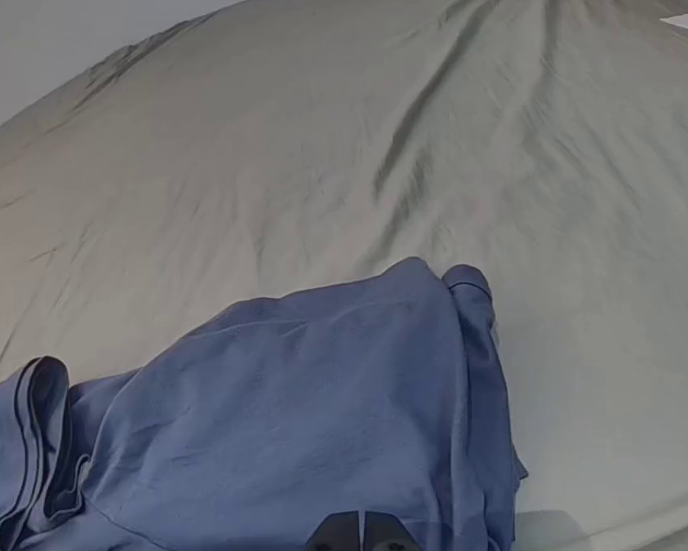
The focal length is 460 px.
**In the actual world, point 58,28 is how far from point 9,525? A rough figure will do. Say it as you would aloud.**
sixty-one inches

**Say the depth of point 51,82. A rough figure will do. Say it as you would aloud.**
fifty-one inches

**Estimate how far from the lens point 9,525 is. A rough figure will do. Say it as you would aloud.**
eight inches

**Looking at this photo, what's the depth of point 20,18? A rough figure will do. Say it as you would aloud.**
forty-four inches

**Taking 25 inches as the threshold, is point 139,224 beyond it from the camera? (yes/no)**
no

